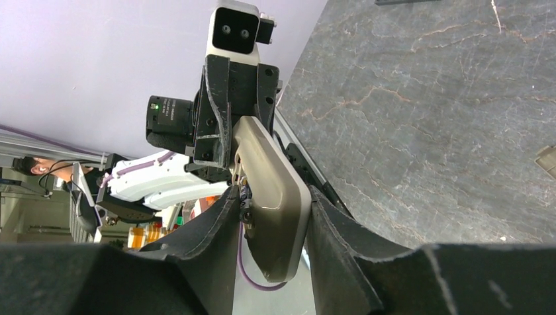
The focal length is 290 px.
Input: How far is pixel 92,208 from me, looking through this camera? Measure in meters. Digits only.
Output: 0.65
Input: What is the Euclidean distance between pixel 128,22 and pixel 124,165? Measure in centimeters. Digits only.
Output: 31
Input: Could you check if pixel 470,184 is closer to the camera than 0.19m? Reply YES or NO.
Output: NO.
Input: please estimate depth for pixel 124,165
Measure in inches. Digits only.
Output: 19
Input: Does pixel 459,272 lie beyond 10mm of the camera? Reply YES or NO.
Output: YES.
